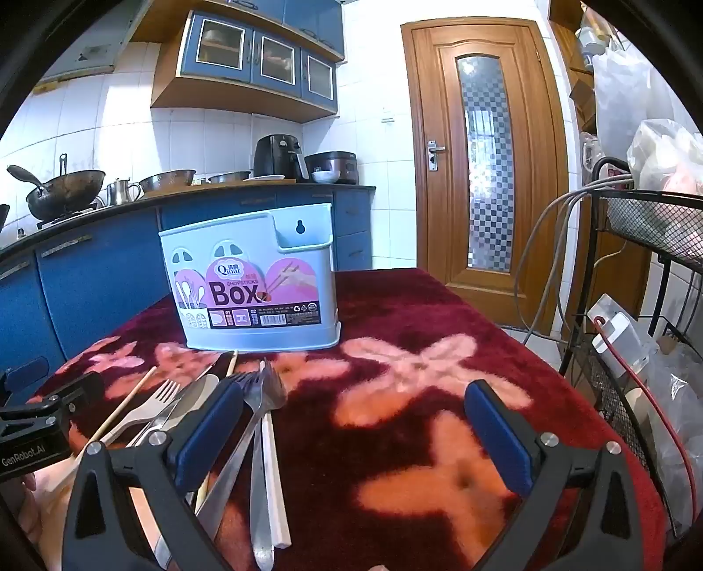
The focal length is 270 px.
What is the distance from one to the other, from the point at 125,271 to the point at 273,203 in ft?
1.95

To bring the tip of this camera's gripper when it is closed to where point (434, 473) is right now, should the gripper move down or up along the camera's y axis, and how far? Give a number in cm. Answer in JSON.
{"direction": "down", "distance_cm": 5.3}

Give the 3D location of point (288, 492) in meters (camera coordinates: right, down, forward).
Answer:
(-0.034, 0.098, 0.113)

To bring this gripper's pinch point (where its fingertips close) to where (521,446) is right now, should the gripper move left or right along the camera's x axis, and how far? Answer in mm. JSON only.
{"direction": "right", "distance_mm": 49}

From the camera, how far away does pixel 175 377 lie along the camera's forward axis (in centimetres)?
21.1

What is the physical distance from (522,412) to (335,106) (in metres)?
1.89

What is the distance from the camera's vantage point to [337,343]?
0.29 metres

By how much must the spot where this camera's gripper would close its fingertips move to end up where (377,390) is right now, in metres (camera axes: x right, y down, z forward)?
(0.017, 0.028, 0.065)

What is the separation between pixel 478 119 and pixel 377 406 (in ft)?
5.16

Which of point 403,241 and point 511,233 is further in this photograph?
point 403,241

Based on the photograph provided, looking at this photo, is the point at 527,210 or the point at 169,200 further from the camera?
the point at 527,210

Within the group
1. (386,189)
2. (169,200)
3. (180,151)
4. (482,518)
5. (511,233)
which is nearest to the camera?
(482,518)

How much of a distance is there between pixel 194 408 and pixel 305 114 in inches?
71.94

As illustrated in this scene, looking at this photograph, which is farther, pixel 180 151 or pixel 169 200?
pixel 180 151

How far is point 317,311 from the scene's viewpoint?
26.4 centimetres

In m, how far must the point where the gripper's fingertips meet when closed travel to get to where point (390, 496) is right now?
0.07

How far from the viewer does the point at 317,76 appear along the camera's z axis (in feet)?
3.92

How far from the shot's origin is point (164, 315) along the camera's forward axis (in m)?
0.38

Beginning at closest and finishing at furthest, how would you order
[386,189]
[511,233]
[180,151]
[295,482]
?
[295,482] → [180,151] → [511,233] → [386,189]

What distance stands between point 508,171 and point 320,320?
1.43 meters

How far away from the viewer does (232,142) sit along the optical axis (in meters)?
1.19

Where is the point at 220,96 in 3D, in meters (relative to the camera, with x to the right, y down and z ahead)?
(-0.639, -1.002, 0.889)

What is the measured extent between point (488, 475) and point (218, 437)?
13.2 centimetres

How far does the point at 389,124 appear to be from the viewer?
1353 millimetres

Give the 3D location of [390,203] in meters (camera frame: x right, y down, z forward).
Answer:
(0.230, -0.615, 1.550)

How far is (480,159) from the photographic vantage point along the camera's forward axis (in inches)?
46.88

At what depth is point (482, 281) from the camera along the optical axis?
4.683 ft
